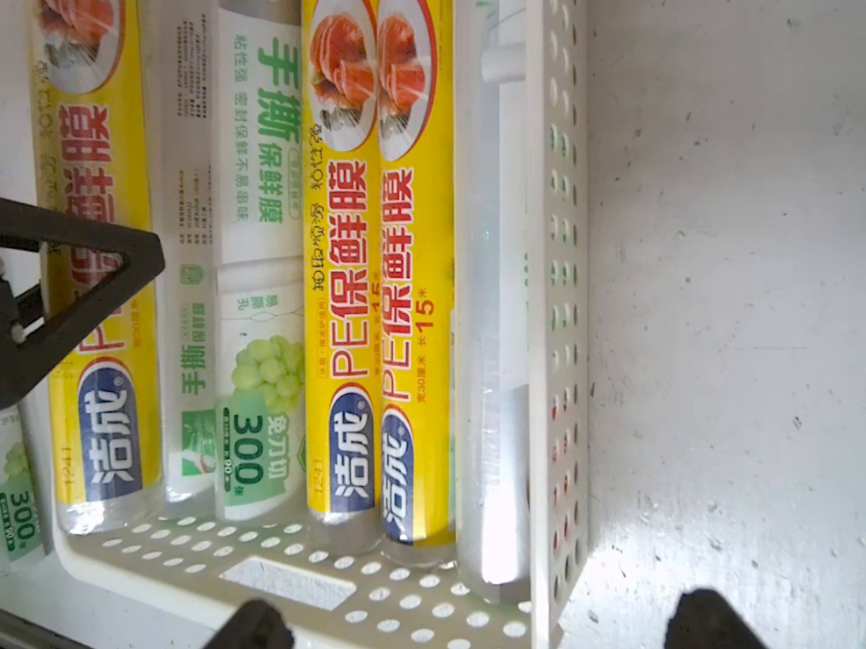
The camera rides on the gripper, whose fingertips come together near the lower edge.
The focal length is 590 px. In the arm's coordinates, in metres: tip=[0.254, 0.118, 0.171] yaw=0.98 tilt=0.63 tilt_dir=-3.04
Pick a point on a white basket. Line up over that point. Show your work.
White basket: pixel (416, 637)
Spot straight below the gripper: (631, 436)
Error right in the picture ≈ -0.066 m
Error up in the picture ≈ -0.063 m
Picture right, in the arm's axes = (cos(yaw), sin(yaw)) = (cos(0.98), sin(0.98)) = (0.557, 0.830)
Picture up, in the arm's axes = (-sin(yaw), cos(yaw)) = (-0.830, 0.557)
Move = error right · picture right + error up · picture up = -0.066 · (0.557, 0.830) + (-0.063) · (-0.830, 0.557) = (0.016, -0.090) m
New position = tip + move = (0.254, 0.118) + (0.016, -0.090) = (0.270, 0.028) m
Length of the move = √(0.016² + (-0.090)²) = 0.091 m
Lined up before moving (within 0.02 m)? 0.091 ≥ 0.02, so no
